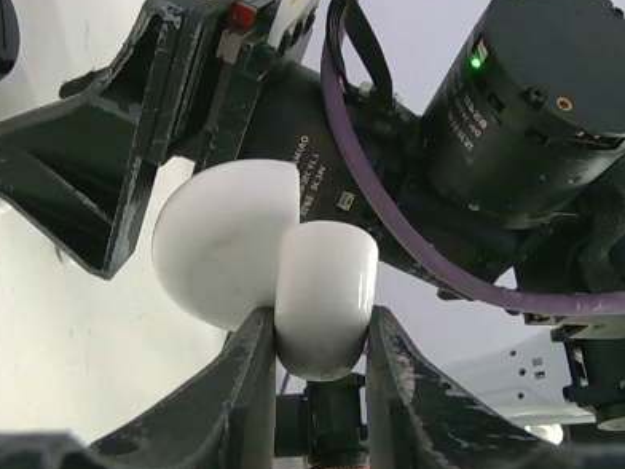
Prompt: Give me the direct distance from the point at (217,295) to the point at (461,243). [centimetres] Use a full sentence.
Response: As the crow flies, the point at (217,295) to the point at (461,243) is 11.0 centimetres.

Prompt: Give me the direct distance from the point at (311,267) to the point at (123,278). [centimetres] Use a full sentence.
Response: As the crow flies, the point at (311,267) to the point at (123,278) is 29.0 centimetres.

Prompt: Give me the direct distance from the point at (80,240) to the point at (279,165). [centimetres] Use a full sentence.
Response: As the crow flies, the point at (80,240) to the point at (279,165) is 11.9 centimetres.

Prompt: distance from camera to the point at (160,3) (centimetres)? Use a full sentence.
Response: The point at (160,3) is at a depth of 17.2 centimetres.

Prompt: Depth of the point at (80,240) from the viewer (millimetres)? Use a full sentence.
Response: The depth of the point at (80,240) is 227 millimetres.

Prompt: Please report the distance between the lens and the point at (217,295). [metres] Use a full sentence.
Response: Relative to the camera, the point at (217,295) sits at a depth of 0.140 metres.

